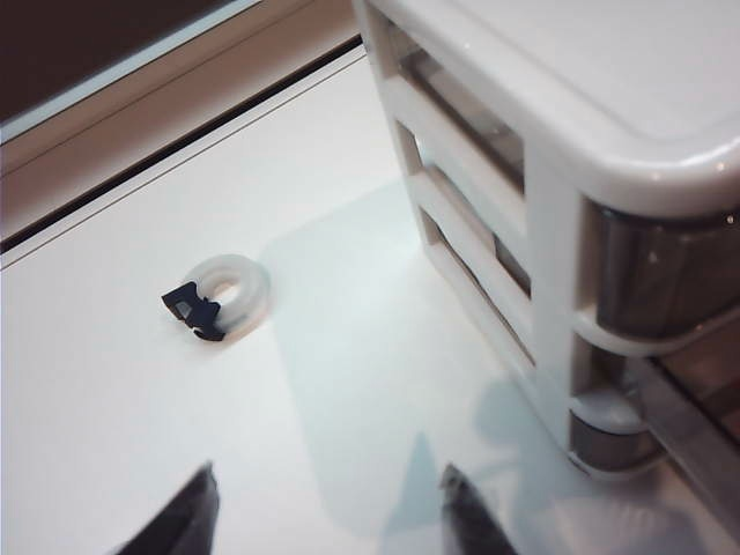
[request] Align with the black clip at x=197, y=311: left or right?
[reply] left
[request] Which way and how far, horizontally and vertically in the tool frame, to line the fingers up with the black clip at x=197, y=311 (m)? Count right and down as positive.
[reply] [-0.094, 0.079]
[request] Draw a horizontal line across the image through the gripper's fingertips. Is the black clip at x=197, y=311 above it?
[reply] yes
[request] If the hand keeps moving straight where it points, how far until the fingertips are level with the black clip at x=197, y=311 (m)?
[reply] 0.182
